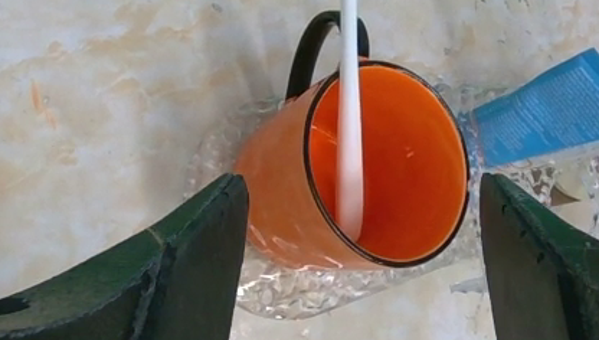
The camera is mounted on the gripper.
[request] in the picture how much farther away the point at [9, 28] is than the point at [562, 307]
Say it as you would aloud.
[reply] two hundred three millimetres
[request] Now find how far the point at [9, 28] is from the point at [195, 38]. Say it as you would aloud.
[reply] eighty-seven millimetres
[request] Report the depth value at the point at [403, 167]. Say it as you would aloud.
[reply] three hundred nine millimetres
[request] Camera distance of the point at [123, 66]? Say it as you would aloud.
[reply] three hundred eleven millimetres
